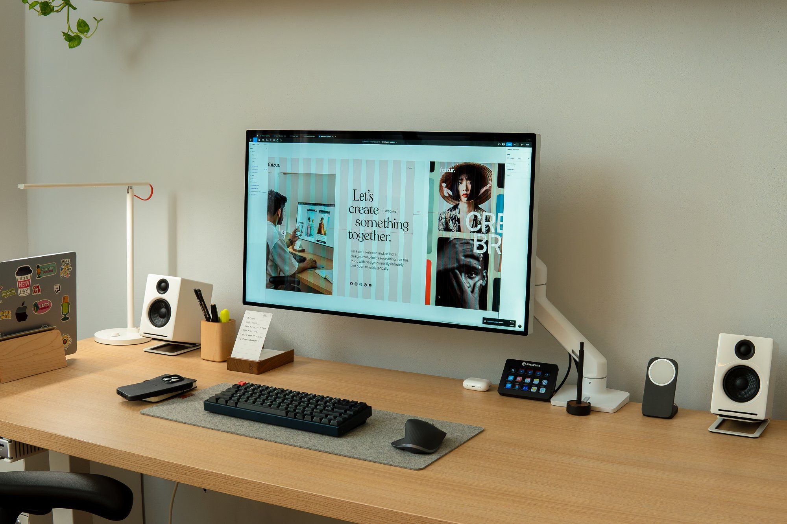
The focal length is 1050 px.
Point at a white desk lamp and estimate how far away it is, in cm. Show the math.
Position in the image: (130, 328)
Opposite edges: (103, 183), (131, 344)
Size in pixels = sqrt((131 - 103)^2 + (344 - 183)^2) = 163 px
Real size ≈ 38.8 cm
Depth = focal length * real size / size in pixels = 1050 * 38.8 / 163 = 249.9 cm
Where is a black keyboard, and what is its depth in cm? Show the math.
Position in the image: (289, 408)
Opposite edges: (207, 399), (370, 416)
Size in pixels = sqrt((370 - 207)^2 + (416 - 399)^2) = 164 px
Real size ≈ 29.6 cm
Depth = focal length * real size / size in pixels = 1050 * 29.6 / 164 = 189.5 cm
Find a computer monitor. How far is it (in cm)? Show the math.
Position in the image: (394, 227)
Opposite edges: (245, 212), (533, 238)
Size in pixels = sqrt((533 - 245)^2 + (238 - 212)^2) = 289 px
Real size ≈ 59.0 cm
Depth = focal length * real size / size in pixels = 1050 * 59.0 / 289 = 214.4 cm
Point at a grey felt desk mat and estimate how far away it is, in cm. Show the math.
Position in the image: (343, 445)
Opposite edges: (142, 410), (477, 433)
Size in pixels = sqrt((477 - 142)^2 + (433 - 410)^2) = 336 px
Real size ≈ 59.4 cm
Depth = focal length * real size / size in pixels = 1050 * 59.4 / 336 = 185.6 cm
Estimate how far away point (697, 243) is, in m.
2.05
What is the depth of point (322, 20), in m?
2.38
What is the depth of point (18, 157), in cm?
285.6
